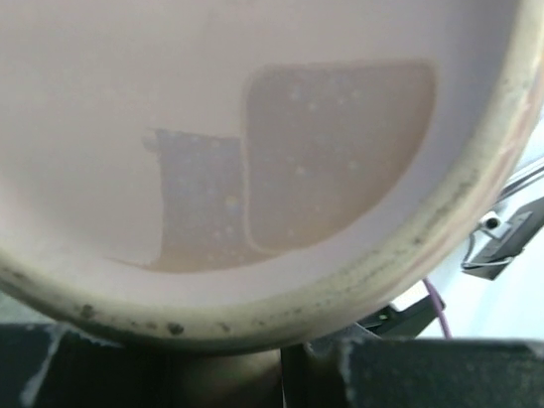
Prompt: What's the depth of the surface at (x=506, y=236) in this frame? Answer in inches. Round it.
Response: 29 in.

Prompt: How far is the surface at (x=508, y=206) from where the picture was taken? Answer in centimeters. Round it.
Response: 84 cm.

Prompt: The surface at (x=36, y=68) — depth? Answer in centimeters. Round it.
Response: 6 cm.

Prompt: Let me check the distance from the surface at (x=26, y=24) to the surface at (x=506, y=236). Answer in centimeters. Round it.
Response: 84 cm.

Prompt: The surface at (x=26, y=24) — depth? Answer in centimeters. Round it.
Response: 6 cm.

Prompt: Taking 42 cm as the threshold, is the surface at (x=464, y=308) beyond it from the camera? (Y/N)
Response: Y.

